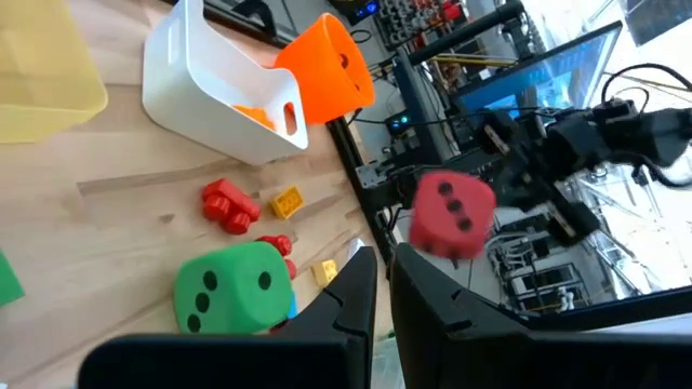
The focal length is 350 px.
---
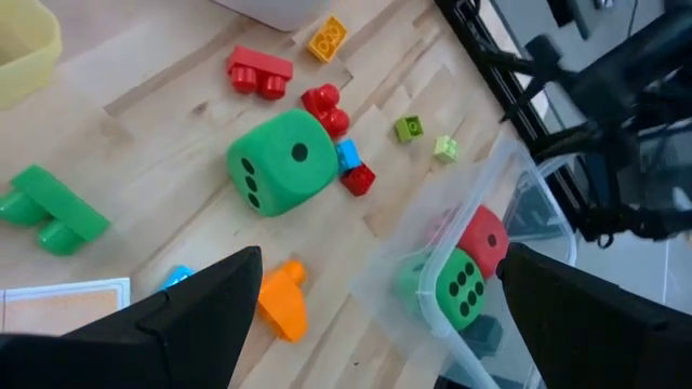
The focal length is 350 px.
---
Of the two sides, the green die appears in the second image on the right.
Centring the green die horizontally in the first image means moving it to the right.
